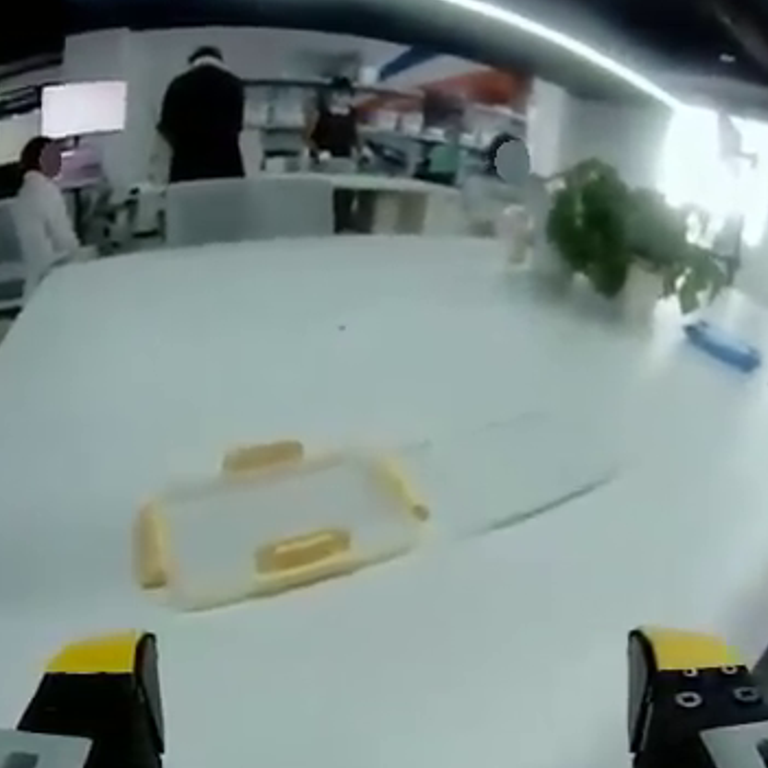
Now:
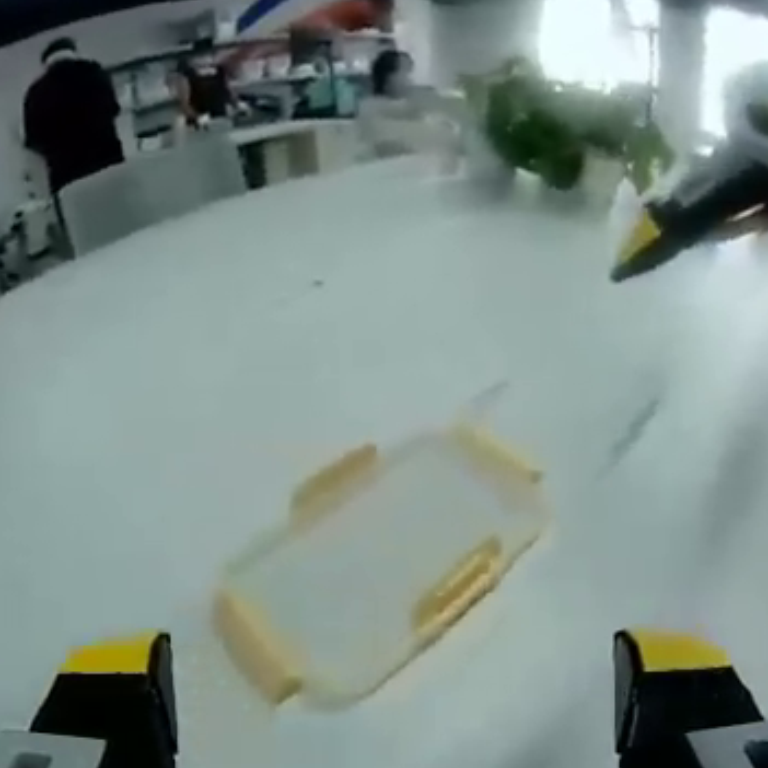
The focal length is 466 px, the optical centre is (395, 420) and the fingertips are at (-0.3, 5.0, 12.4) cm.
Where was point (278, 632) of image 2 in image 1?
[172, 548]
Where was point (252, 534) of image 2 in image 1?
[190, 479]
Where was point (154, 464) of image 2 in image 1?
[150, 417]
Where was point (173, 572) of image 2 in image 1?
[126, 488]
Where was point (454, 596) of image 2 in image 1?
[297, 560]
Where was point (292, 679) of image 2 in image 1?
[162, 578]
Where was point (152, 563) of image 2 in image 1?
[114, 478]
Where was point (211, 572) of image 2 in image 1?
[149, 493]
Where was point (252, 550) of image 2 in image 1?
[185, 490]
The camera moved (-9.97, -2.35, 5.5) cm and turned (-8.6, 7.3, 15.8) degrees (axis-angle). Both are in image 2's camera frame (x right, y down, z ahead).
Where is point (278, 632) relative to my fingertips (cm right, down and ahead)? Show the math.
Same point in image 1: (172, 548)
Lens distortion: too large to triangulate
Depth by eye ≈ 21.7 cm
Right of the camera ≈ -6.0 cm
Down from the camera ≈ 10.9 cm
From the fingertips = (right, down, depth) − fingertips = (-6.0, 10.9, 21.7) − (-0.3, 5.0, 12.4) = (-5.7, 5.9, 9.3) cm
Between the fingers? no
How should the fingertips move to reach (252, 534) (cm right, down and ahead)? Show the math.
Same point in image 1: (190, 479)
Lens distortion: too large to triangulate
Depth by eye ≈ 26.3 cm
Right of the camera ≈ -8.5 cm
Down from the camera ≈ 6.8 cm
From the fingertips = (right, down, depth) − fingertips = (-8.5, 6.8, 26.3) − (-0.3, 5.0, 12.4) = (-8.2, 1.8, 13.9) cm
Between the fingers? no
